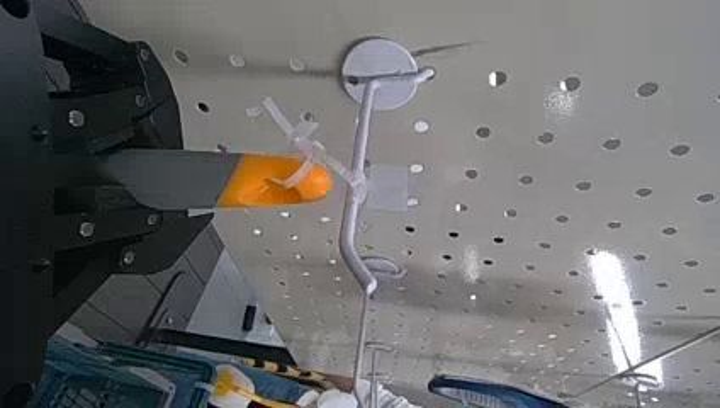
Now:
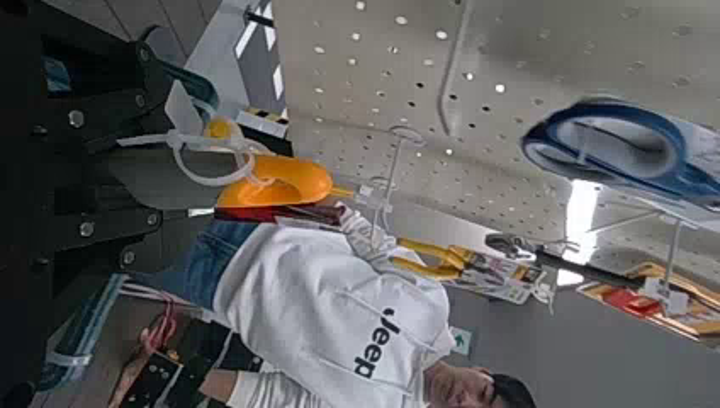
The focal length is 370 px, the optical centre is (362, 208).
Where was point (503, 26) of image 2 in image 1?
[407, 291]
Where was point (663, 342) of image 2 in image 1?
out of view
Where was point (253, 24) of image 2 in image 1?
hidden
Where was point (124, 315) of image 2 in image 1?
out of view
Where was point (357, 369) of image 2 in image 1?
out of view
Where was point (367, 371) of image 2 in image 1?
out of view
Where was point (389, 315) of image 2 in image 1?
out of view
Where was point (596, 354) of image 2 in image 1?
out of view
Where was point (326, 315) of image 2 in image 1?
out of view
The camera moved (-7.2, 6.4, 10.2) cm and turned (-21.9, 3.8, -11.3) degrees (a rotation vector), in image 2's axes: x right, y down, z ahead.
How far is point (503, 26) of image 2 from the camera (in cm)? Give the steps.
Same point in image 1: (407, 291)
Lens distortion: small
Without the rotation = (407, 291) rotated by (21.9, -3.8, 11.3) degrees = (379, 153)
Shift in y = 153 - 26 = 127 px
Pixels from centre = 153 - 208 = -55 px
Depth = (focal length · move down - pixels from centre · move ahead) / shift = (370 · 6.4 - (-55) · 10.2) / 127 = (2368 - (-561)) / 127 = 2929 / 127 = 23.1 cm
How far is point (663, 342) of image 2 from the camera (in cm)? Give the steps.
Same point in image 1: out of view, so can't triangulate
Estimated depth ≈ 243.8 cm
